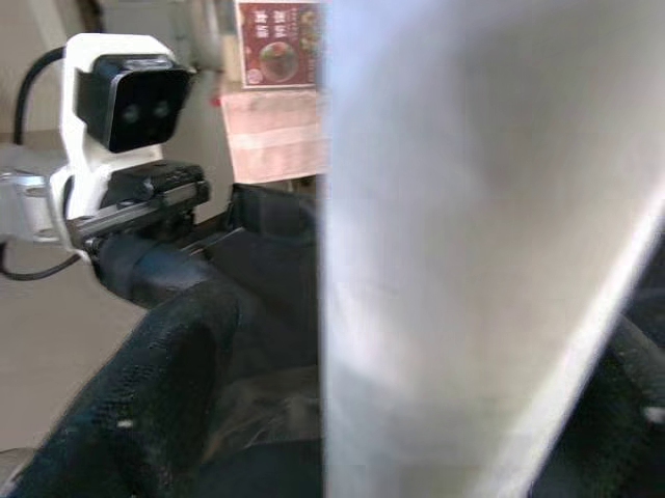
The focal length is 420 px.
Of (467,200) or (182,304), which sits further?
(182,304)

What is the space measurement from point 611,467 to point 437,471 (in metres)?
0.03

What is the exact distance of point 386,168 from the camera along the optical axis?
6.7cm

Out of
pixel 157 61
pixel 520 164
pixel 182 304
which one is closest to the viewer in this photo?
pixel 520 164

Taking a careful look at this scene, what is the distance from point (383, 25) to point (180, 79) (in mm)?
168

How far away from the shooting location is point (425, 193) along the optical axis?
0.06 meters

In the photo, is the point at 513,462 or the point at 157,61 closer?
the point at 513,462

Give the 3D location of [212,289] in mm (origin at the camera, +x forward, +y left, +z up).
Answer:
(95, 27, -10)

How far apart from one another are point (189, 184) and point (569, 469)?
0.19m

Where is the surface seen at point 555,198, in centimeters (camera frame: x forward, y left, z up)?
(5.9, -3.1, 0.6)

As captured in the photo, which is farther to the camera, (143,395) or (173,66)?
(173,66)

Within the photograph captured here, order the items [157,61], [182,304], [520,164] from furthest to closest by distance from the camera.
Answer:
[157,61], [182,304], [520,164]

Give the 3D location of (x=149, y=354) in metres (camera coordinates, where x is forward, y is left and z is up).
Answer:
(0.067, 0.029, -0.018)

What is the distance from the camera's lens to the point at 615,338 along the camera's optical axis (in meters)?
0.07

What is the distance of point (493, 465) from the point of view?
68mm

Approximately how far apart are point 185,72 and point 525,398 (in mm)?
201

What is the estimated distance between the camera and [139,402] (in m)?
0.06

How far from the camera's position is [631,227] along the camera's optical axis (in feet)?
0.21

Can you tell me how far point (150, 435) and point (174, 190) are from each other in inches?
6.36

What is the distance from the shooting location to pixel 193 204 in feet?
0.71

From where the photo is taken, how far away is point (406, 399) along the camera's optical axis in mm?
68

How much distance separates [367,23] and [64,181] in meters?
0.20

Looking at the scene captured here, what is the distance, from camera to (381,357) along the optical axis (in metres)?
0.07
